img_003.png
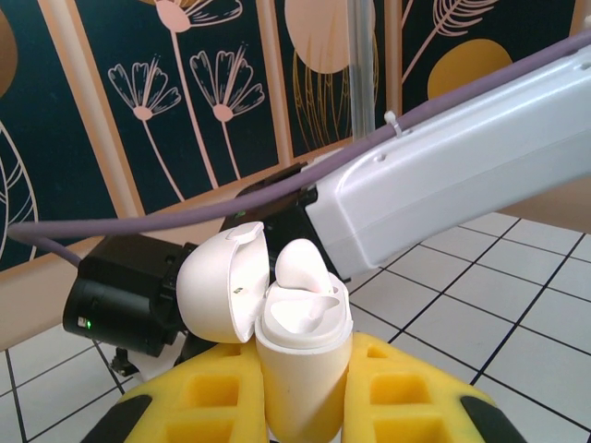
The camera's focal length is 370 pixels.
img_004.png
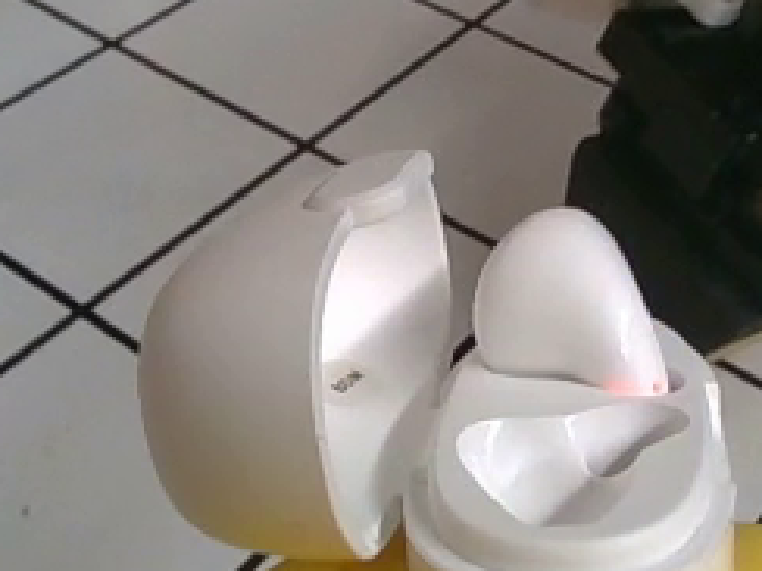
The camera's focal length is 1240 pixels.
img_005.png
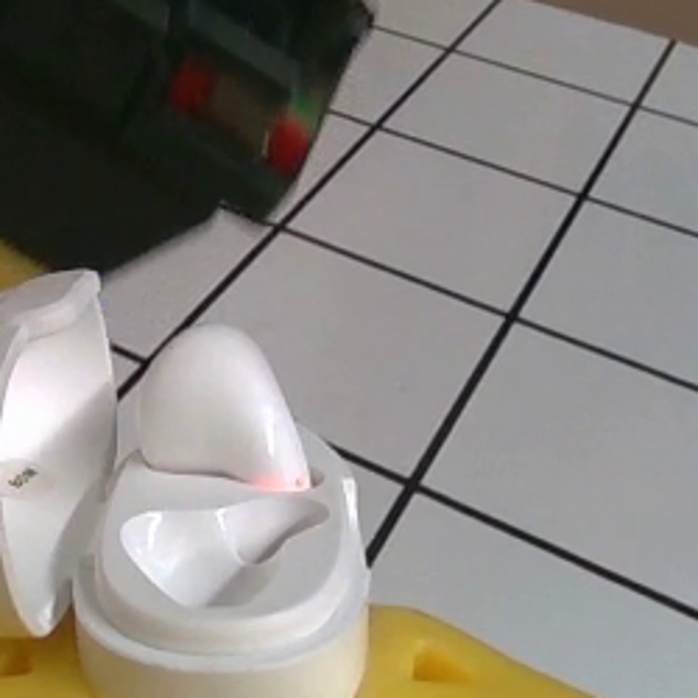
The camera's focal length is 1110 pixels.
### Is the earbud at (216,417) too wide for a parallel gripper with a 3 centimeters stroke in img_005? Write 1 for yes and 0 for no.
0

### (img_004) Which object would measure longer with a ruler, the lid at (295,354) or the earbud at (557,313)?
the lid

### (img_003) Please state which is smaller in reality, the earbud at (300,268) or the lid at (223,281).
the earbud

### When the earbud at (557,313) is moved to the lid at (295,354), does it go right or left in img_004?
left

